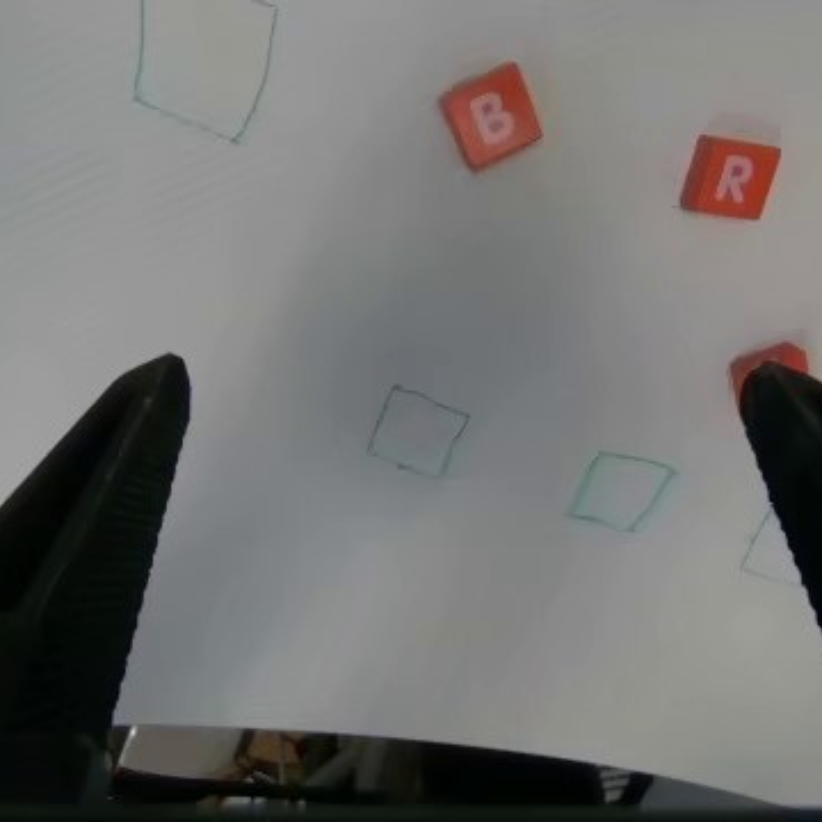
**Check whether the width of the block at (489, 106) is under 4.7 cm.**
yes

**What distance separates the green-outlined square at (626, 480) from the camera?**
37.3 cm

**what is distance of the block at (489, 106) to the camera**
27.3 cm

